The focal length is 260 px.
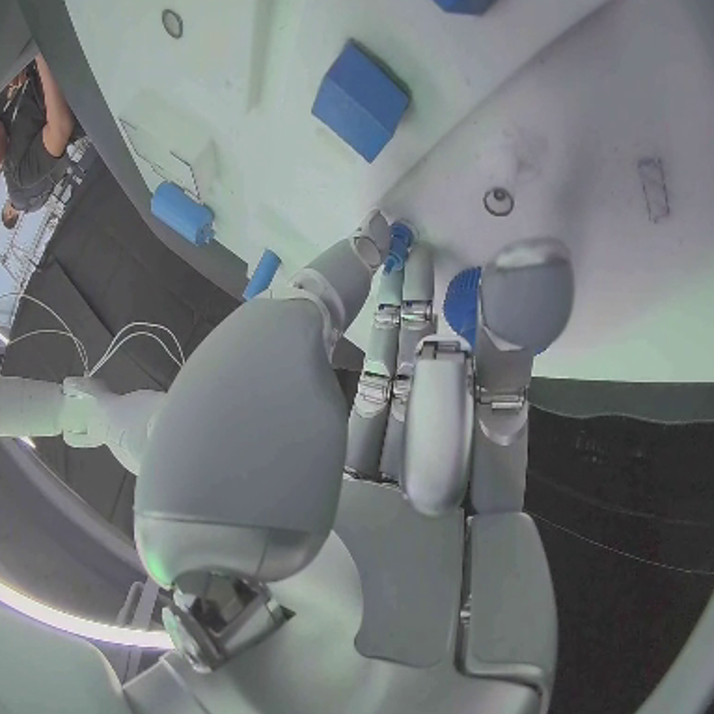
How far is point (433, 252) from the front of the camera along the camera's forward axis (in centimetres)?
11.5

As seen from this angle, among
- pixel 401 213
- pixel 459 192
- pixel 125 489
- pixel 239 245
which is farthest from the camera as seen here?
pixel 125 489

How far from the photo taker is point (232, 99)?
0.262 ft

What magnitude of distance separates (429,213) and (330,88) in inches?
2.44

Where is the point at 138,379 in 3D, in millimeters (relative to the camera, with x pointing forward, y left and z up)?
(877, 987, -104)

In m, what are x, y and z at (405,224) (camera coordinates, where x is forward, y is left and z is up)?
(0.108, -0.023, 0.048)

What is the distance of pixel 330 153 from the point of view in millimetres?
90

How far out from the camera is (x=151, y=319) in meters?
0.95

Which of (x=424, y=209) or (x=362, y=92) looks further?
(x=424, y=209)

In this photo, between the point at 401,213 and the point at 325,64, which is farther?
the point at 401,213

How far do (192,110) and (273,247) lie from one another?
10.7 centimetres

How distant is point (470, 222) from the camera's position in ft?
0.29

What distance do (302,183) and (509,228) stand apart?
0.10 metres

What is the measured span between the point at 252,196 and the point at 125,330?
123.3 cm

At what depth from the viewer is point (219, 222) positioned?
22.0cm

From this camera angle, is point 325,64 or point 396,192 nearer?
point 325,64

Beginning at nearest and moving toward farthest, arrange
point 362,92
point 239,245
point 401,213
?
point 362,92
point 401,213
point 239,245

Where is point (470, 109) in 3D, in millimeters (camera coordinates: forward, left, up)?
(51, -32, 52)

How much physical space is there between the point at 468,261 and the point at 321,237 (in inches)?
3.51

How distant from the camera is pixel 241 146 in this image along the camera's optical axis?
0.11 meters

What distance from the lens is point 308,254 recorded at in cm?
17.3

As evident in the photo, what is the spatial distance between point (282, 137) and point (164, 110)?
0.09 metres

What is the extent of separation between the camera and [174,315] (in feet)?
3.33
